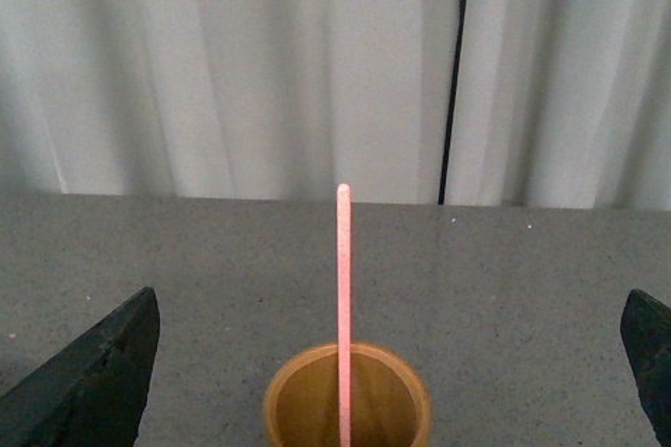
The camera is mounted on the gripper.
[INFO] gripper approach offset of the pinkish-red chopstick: 17 cm.
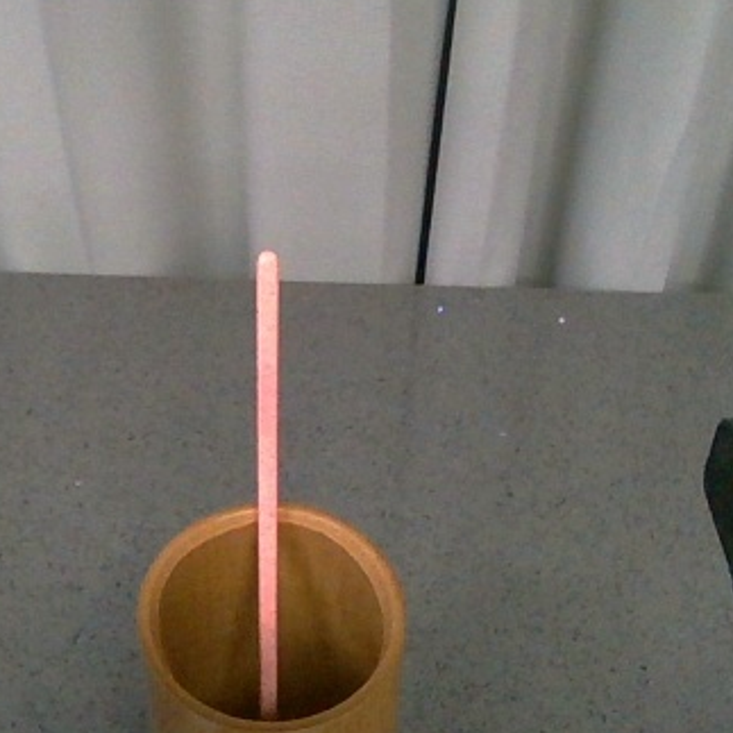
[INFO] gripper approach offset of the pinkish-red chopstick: 17 cm.
